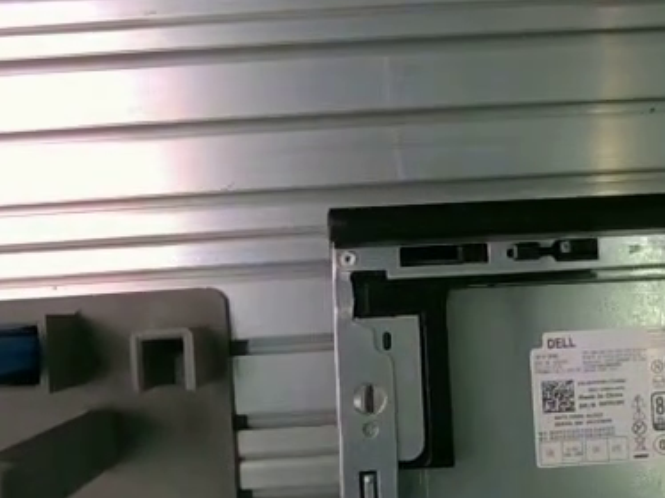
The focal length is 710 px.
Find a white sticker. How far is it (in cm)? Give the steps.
Pixel: (651, 393)
Opposite edges: (648, 327), (657, 457)
Size in pixels = √((657 − 648)² + (457 − 327)²) = 130 px
Physical size ≈ 4.1 cm
Depth = focal length × physical size ÷ size in pixels = 710 × 4.1 ÷ 130 = 22.4 cm
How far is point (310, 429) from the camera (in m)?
0.375
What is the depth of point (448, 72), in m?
0.381
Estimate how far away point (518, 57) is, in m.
0.382
